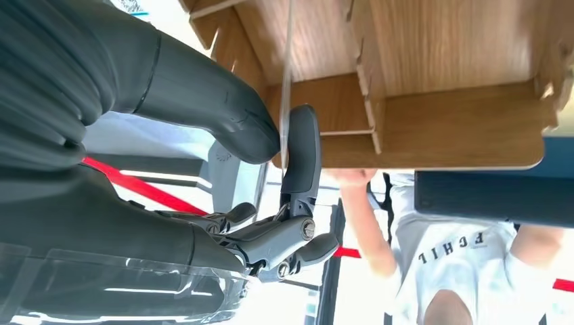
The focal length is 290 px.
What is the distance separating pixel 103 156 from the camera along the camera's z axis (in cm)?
395.8

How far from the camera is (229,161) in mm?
1395

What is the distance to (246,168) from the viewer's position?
4.660 feet

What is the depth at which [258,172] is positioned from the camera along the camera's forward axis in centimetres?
154.3
